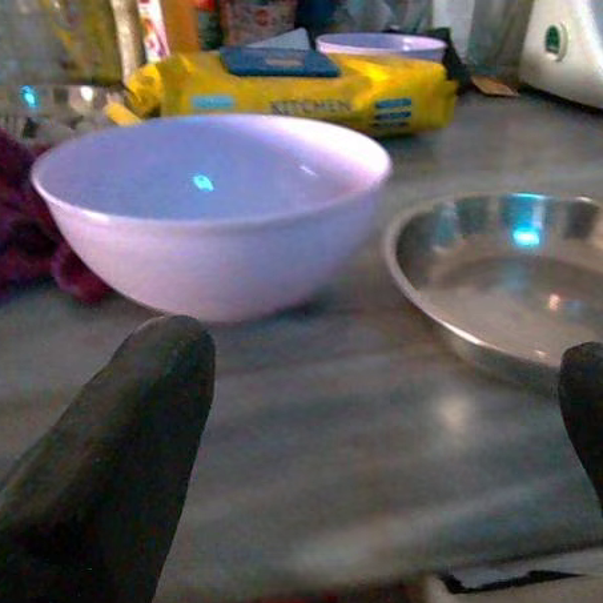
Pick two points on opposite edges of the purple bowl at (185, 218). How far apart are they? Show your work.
Real span ≈ 12.3 cm
Endpoints: (53, 218), (374, 218)
Apparent span = 374 - 53 = 321 px
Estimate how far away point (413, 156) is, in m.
0.465
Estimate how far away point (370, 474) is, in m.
0.173
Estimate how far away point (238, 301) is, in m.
0.217
